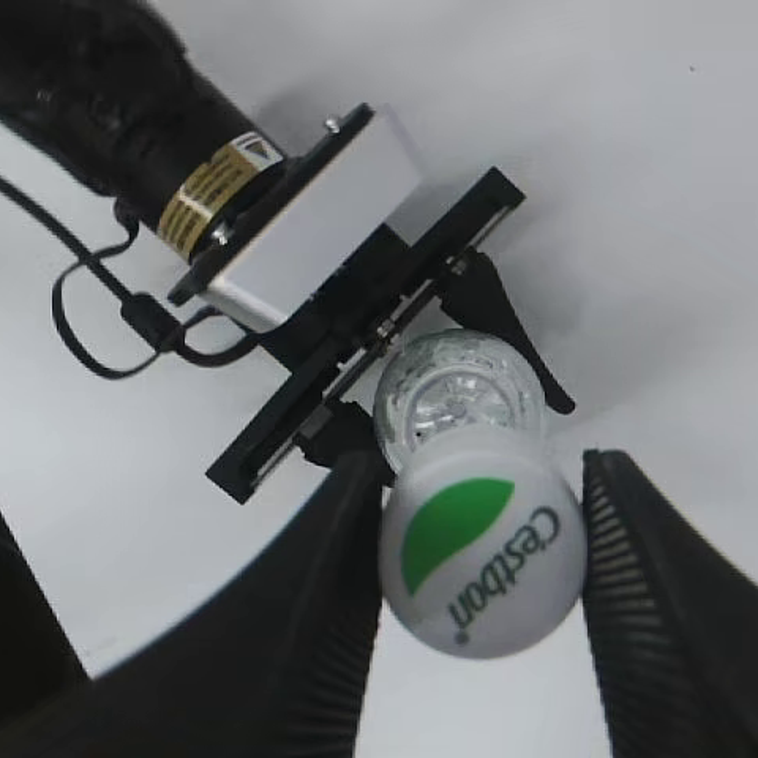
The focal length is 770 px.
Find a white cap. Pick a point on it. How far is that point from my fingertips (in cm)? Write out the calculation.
Where the fingertips would meet: at (485, 512), depth ≈ 12.1 cm
White cap: at (482, 551), depth ≈ 10.8 cm
Ahead = object depth − fingertip depth = 10.8 − 12.1 = -1.3 cm
Right of the fingertips ≈ 0.0 cm
Down from the fingertips ≈ 0.3 cm
Distance = √(ahead² + right² + down²) = √((-1.3)² + 0.0² + 0.3²) = 1.3 cm
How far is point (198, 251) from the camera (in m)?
0.29
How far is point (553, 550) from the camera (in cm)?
10.8
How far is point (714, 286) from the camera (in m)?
0.36
